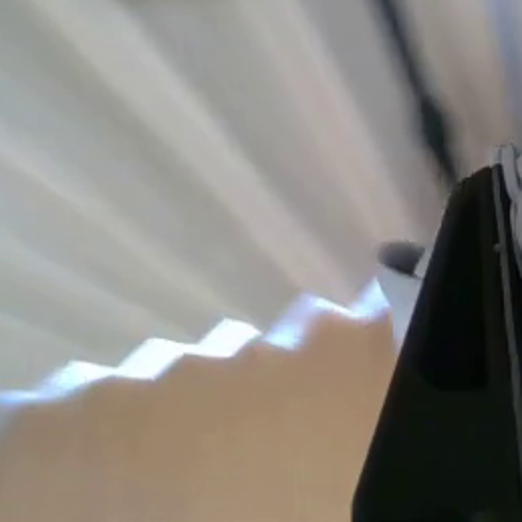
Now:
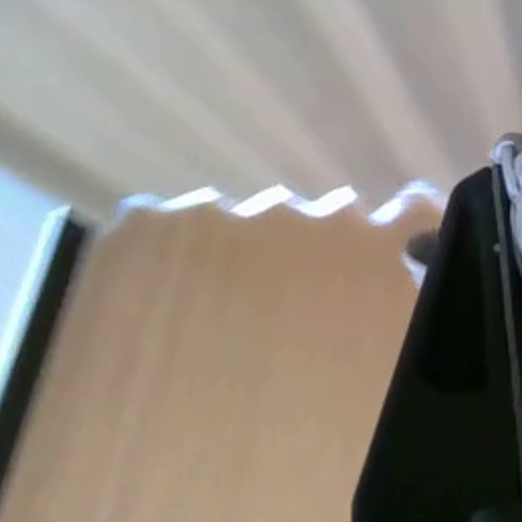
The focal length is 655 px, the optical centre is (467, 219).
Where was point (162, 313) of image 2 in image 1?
[61, 509]
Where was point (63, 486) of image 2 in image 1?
out of view
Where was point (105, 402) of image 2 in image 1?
out of view
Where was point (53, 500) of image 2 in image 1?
out of view
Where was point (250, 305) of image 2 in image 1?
[162, 469]
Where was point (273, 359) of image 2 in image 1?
[200, 520]
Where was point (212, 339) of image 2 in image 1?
[126, 520]
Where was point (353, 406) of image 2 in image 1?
out of view
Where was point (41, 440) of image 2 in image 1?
out of view
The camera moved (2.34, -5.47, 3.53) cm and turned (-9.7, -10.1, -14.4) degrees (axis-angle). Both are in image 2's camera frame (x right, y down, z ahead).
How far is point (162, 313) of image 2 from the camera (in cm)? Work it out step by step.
In image 1: (61, 509)
Lens distortion: too large to triangulate
Estimated depth: about 151.1 cm
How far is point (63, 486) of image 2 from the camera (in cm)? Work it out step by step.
In image 1: out of view, so can't triangulate
Estimated depth: about 140.5 cm
